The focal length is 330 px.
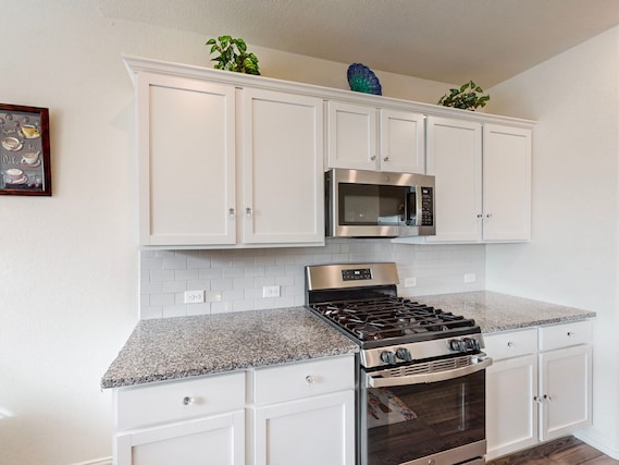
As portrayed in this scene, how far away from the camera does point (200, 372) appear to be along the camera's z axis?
52.6 inches

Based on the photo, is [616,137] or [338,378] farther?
[616,137]

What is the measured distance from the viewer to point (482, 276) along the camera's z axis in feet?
9.44

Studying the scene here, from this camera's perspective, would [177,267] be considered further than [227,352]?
Yes

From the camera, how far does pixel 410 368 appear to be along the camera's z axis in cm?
158

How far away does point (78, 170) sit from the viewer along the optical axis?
6.38 ft

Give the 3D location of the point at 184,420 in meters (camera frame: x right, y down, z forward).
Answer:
(-0.50, 0.76, 1.35)

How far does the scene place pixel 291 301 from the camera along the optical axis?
2.28 m

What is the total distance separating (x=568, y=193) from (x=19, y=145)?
3457 mm

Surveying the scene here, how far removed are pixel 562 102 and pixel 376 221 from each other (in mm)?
1692

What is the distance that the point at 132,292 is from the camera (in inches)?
80.1

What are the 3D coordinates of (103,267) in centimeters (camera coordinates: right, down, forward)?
(-121, 20, 199)

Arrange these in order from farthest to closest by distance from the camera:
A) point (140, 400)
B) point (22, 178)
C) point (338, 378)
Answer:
point (22, 178) > point (338, 378) > point (140, 400)

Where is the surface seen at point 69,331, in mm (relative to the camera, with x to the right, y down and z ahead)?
(-1365, 563, 1934)

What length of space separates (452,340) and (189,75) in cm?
193

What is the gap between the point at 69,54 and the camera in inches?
75.5

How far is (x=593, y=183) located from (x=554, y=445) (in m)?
1.78

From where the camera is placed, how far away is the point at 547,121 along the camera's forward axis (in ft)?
7.97

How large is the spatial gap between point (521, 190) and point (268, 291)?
208 centimetres

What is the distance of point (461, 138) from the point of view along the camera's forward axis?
7.59 ft

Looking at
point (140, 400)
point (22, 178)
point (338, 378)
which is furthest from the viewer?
point (22, 178)

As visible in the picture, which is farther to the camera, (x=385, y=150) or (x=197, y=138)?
(x=385, y=150)

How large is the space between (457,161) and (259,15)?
5.22 feet
